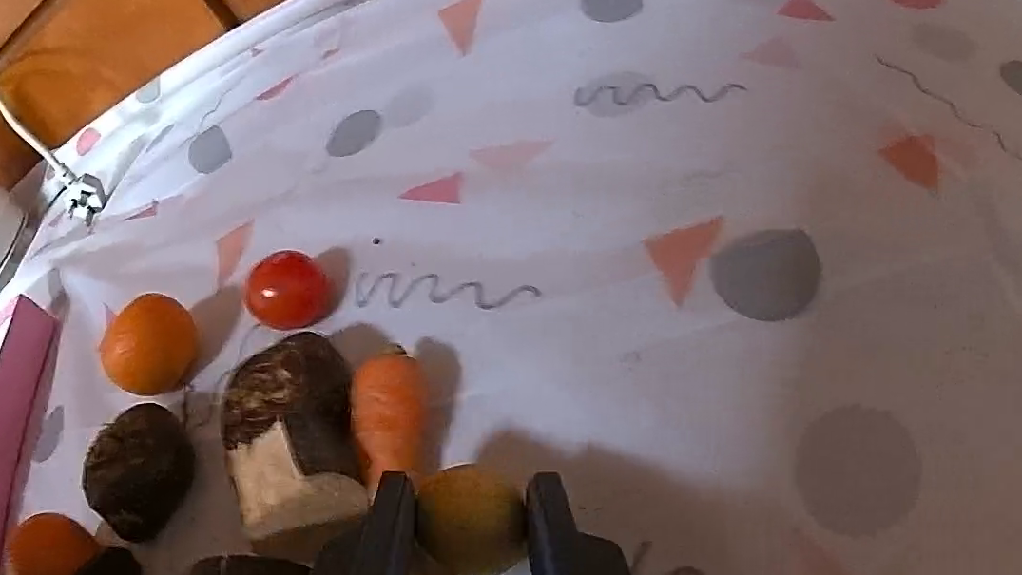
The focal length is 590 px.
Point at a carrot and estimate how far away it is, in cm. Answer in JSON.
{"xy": [392, 407], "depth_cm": 14.6}
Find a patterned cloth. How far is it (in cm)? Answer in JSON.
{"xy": [815, 240], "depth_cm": 13.9}
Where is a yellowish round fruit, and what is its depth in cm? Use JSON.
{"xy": [472, 521], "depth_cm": 11.3}
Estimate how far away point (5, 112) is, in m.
0.319
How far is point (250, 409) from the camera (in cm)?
15.7
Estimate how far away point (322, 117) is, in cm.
28.5
